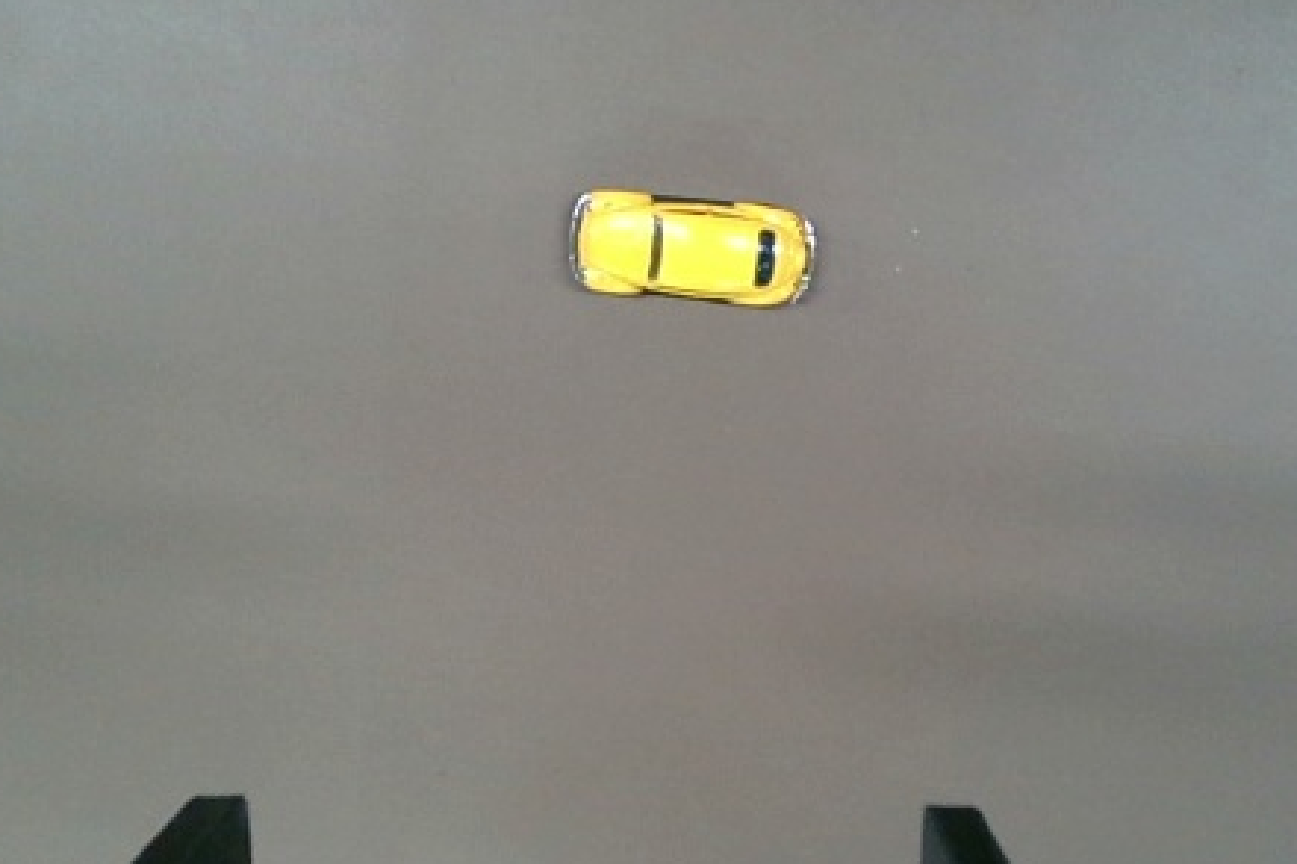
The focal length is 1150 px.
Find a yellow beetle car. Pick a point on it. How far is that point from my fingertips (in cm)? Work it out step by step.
Where the fingertips would meet: pixel (595, 829), depth ≈ 16.4 cm
Yellow beetle car: pixel (711, 249), depth ≈ 50.7 cm
Forward = object depth - fingertip depth = 50.7 - 16.4 = 34.3 cm
Right of the fingertips ≈ 2.9 cm
Down from the fingertips ≈ -13.3 cm
Total distance = √(forward² + right² + down²) = √(34.3² + 2.9² + (-13.3)²) = 36.9 cm
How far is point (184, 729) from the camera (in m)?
0.60
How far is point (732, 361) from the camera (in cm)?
55.7
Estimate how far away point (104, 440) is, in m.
0.57
